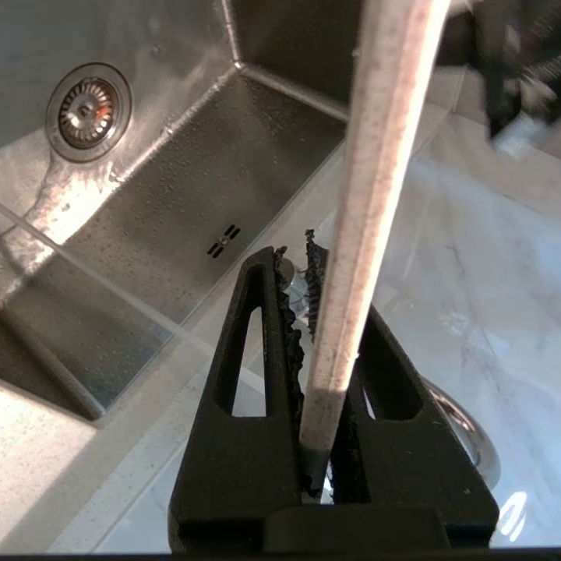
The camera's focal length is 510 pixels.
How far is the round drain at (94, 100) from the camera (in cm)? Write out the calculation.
Real span: about 11.2 cm
Edge pixels: (66, 157), (111, 67)
Apparent span = sqrt((111 - 66)^2 + (157 - 67)^2) = 101 px
Distance = focal length * real span / apparent span = 510 * 11.2 / 101 = 56.6 cm
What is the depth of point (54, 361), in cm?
56.9
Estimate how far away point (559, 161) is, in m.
0.719
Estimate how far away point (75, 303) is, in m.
0.601
